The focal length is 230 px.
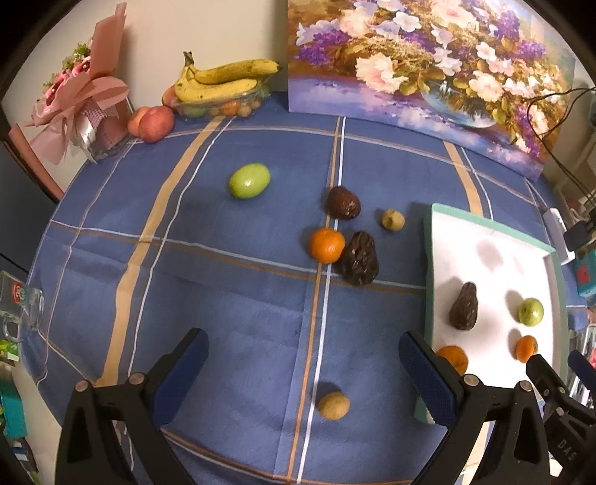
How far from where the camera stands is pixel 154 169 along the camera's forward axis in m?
0.299

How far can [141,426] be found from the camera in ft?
0.133

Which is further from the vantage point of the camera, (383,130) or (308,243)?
(383,130)

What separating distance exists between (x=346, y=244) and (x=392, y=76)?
0.301 meters

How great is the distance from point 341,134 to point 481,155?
0.985 feet

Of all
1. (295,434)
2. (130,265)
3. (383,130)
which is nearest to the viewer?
(295,434)

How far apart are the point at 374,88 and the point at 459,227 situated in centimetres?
25.9

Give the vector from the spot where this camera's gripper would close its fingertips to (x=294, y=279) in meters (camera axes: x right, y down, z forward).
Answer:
(-0.006, -0.018, 0.093)

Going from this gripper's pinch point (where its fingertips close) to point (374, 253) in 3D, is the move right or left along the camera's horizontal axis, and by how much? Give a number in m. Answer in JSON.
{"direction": "right", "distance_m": 0.070}

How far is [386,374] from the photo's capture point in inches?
7.24

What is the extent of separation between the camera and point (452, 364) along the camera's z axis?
0.506 ft

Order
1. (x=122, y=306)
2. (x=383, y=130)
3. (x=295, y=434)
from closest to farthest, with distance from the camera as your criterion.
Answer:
(x=295, y=434) < (x=122, y=306) < (x=383, y=130)

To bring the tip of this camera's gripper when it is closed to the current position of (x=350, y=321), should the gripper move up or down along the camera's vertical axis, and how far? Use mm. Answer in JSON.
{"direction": "down", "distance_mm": 21}

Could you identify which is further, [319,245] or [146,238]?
[146,238]

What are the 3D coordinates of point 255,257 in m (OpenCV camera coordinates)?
(-0.048, -0.005, 0.233)

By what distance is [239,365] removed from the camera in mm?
190

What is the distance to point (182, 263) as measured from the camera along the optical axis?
231 millimetres

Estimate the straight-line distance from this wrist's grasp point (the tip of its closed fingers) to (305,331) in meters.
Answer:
0.078

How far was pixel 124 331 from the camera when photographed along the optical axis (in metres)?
0.198

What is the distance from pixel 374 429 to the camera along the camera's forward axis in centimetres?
16.2

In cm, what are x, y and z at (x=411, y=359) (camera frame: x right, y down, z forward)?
(5.2, 4.6, 9.2)

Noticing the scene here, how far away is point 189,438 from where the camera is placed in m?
0.155

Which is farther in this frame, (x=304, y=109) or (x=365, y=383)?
(x=304, y=109)

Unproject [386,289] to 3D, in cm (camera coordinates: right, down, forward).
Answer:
(8.6, 2.7, 21.8)

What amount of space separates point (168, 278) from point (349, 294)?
196 millimetres

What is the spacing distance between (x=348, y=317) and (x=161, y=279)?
20.6cm

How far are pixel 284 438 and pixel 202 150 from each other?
1.285 ft
